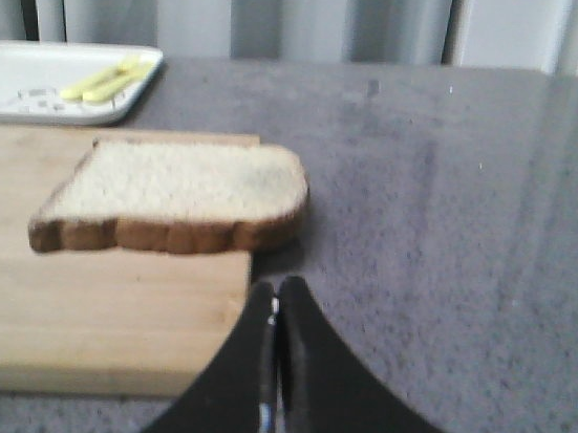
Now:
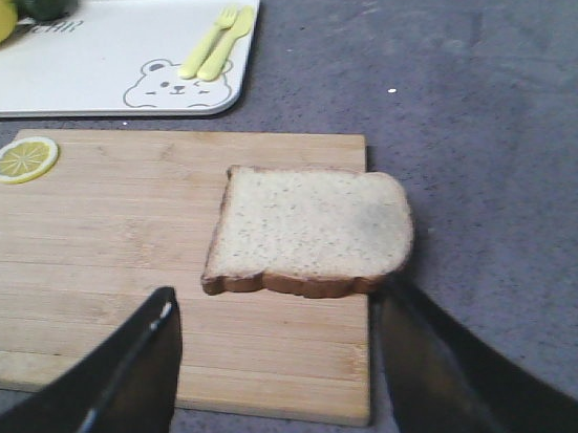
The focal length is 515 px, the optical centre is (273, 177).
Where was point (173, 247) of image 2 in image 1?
[4, 213]
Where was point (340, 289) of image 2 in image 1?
[216, 240]
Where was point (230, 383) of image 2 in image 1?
[40, 340]
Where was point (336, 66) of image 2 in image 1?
[235, 102]
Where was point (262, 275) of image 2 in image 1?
[115, 222]
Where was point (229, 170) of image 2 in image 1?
[95, 140]
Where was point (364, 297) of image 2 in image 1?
[246, 254]
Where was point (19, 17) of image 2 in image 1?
out of view
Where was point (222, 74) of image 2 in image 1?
[112, 99]
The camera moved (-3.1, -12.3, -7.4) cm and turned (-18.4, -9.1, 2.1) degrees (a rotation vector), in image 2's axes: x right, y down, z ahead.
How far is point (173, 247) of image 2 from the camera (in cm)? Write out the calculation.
Same point in image 1: (4, 213)
Lens distortion: small
Corrected for the turn = (4, 213) rotated by (18.4, 9.1, -2.1) degrees = (94, 56)
Parallax in y = 56 - 247 = -191 px
Pixels from centre = 56 - 177 = -121 px
Depth = (focal length × move down - pixels from centre × move ahead) / parallax = (515 × (-12.3) - (-121) × (-7.4)) / (-191) = (-6334.5 - 895.4) / (-191) = -7229.9 / (-191) = 37.9 cm
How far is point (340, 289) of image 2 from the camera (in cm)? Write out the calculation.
Same point in image 1: (216, 240)
Lens distortion: small
Corrected for the turn = (216, 240) rotated by (18.4, 9.1, -2.1) degrees = (298, 73)
Parallax in y = 73 - 289 = -216 px
Pixels from centre = 73 - 177 = -104 px
Depth = (focal length × move down - pixels from centre × move ahead) / parallax = (515 × (-12.3) - (-104) × (-7.4)) / (-216) = (-6334.5 - 769.6) / (-216) = -7104.1 / (-216) = 32.9 cm
